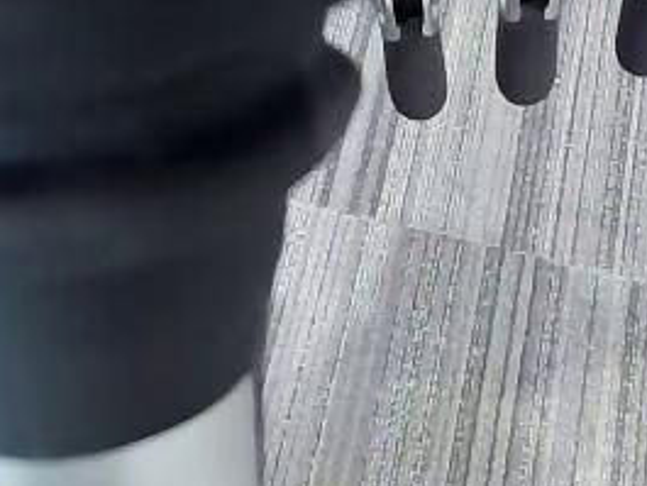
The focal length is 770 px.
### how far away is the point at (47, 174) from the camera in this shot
roughly 82 mm

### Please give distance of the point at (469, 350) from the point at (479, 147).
roughly 187 mm

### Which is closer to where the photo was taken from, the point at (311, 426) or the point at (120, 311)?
the point at (120, 311)

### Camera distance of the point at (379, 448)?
roughly 616 mm

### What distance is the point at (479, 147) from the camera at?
roughly 695 mm

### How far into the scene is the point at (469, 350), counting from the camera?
roughly 638 mm

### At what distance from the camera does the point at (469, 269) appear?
roughly 659 mm

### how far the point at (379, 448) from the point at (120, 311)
roughly 552 mm

